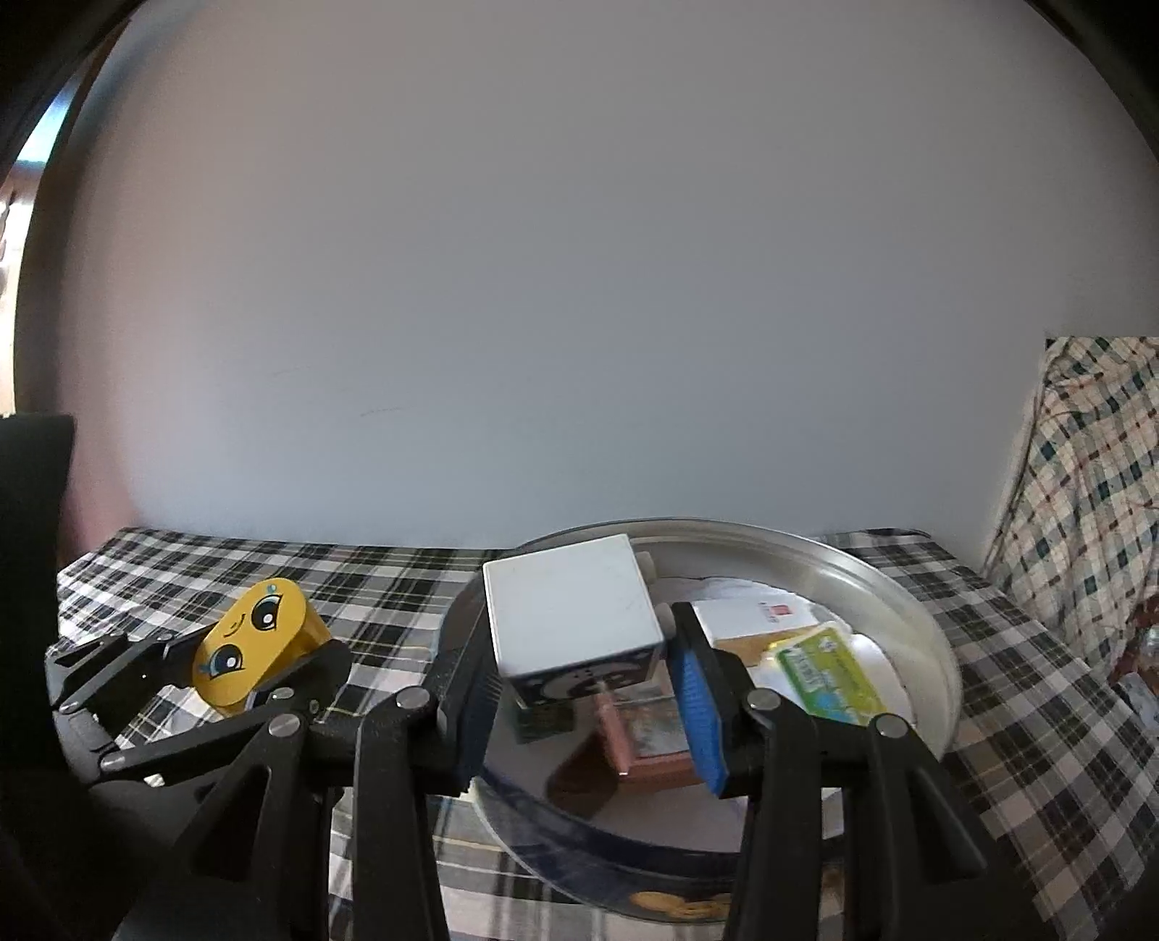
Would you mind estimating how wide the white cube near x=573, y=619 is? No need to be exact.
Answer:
about 4 cm
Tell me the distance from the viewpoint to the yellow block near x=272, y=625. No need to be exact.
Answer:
about 13 cm
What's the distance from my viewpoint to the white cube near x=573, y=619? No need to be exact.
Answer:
about 10 cm
